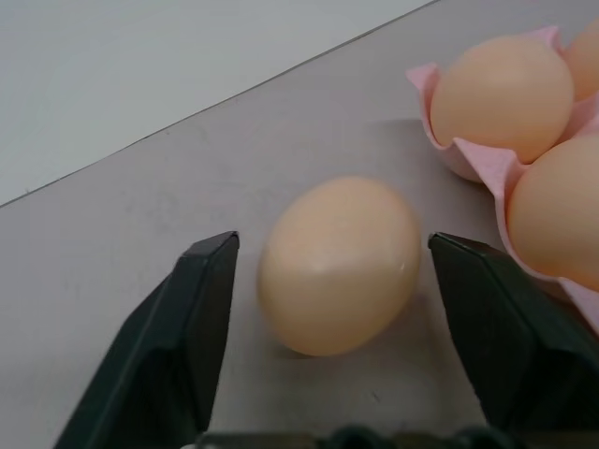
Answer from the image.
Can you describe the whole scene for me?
A pale orange-brown egg sits on a plain grey surface between two dark gripper fingers. On the right, more eggs rest in a pink holder that is only partly in view. A white area fills the upper left, beyond a thin diagonal line.
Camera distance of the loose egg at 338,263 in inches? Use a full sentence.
Along the camera's viewing axis, the loose egg at 338,263 is 3.3 inches out.
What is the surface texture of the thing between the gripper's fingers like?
Smooth and slightly shiny
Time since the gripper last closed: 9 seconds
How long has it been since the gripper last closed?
9 seconds
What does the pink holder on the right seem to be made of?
It seems to be made of thin moulded material, perhaps plastic or pulp.
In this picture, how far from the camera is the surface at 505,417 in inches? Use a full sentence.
In this image, the depth of the surface at 505,417 is roughly 2.6 inches.
